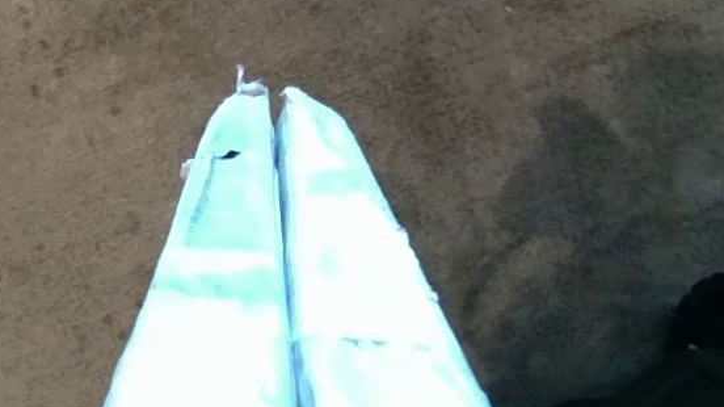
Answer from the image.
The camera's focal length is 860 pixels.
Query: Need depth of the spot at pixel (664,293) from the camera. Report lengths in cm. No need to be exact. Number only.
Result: 64
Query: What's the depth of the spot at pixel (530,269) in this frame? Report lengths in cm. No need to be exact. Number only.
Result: 62
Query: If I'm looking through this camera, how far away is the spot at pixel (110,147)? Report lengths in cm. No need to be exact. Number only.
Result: 56
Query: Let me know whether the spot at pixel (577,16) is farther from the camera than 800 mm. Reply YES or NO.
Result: NO.
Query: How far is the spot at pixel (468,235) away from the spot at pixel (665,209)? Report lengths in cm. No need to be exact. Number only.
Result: 13
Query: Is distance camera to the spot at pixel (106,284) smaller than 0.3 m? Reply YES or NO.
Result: NO.
